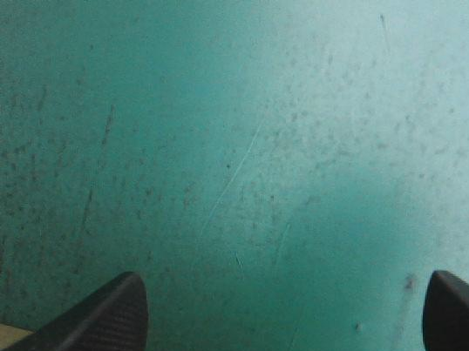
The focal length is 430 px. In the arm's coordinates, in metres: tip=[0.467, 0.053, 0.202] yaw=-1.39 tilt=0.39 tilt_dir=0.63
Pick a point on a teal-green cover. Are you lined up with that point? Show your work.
Teal-green cover: pixel (285, 158)
Going straight down, the gripper lands at: (317, 244)
Gap right in the picture ≈ -0.020 m
Gap up in the picture ≈ 0.047 m
Picture right, in the arm's axes = (cos(yaw), sin(yaw)) = (cos(-1.39), sin(-1.39)) = (0.180, -0.984)
Picture up, in the arm's axes = (-sin(yaw), cos(yaw)) = (0.984, 0.180)
Move = gap right × picture right + gap up × picture up = -0.020 × (0.180, -0.984) + 0.047 × (0.984, 0.180) = (0.043, 0.028) m
Target = tip + move = (0.467, 0.053) + (0.043, 0.028) = (0.510, 0.081) m
Distance to move = √(0.043² + 0.028²) = 0.051 m
Lined up (within 0.02 m)? 0.051 ≥ 0.02, so no
